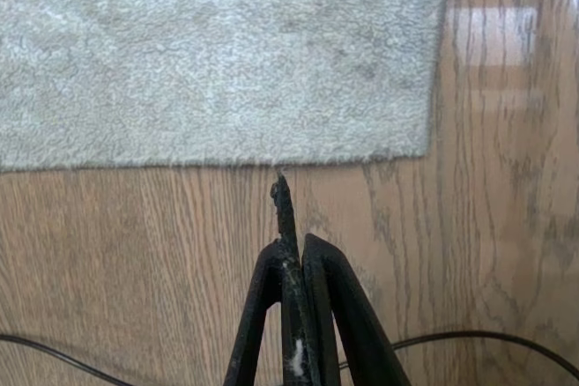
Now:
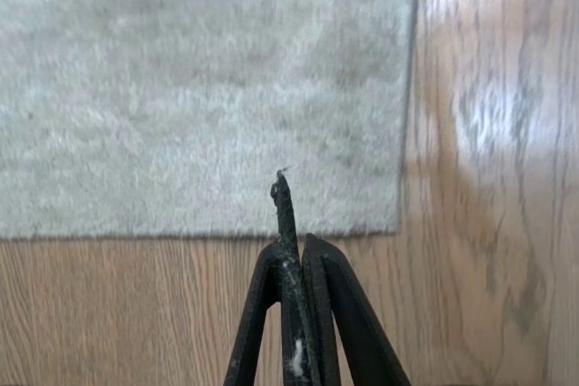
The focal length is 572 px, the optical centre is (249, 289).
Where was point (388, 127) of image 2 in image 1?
[420, 25]
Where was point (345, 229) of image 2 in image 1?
[365, 155]
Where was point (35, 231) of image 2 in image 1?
[0, 162]
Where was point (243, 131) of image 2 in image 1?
[240, 35]
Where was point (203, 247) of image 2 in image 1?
[196, 176]
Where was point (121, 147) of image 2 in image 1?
[91, 58]
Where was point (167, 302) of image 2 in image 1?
[159, 240]
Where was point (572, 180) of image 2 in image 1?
out of view
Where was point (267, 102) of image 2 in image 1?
out of view
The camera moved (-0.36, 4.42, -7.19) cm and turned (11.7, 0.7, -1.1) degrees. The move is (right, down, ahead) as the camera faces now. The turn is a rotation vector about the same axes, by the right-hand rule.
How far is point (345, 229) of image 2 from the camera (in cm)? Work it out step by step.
Same point in image 1: (365, 155)
Lens distortion: small
Corrected for the turn = (365, 155) rotated by (-11.7, -0.7, 1.1) degrees = (356, 276)
Disparity in y = 276 - 229 = 47 px
Pixels from centre = 276 - 289 = -13 px
Depth = (focal length * move down - pixels from centre * move ahead) / disparity = (572 * 4.42 - (-13) * (-7.19)) / 47 = (2528.24 - 93.47) / 47 = 2434.77 / 47 = 51.8 cm
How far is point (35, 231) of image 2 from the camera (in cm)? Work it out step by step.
Same point in image 1: (0, 162)
Lens distortion: small
Corrected for the turn = (0, 162) rotated by (-11.7, -0.7, 1.1) degrees = (-1, 276)
Disparity in y = 276 - 231 = 45 px
Pixels from centre = 276 - 289 = -13 px
Depth = (focal length * move down - pixels from centre * move ahead) / disparity = (572 * 4.42 - (-13) * (-7.19)) / 45 = (2528.24 - 93.47) / 45 = 2434.77 / 45 = 54.1 cm
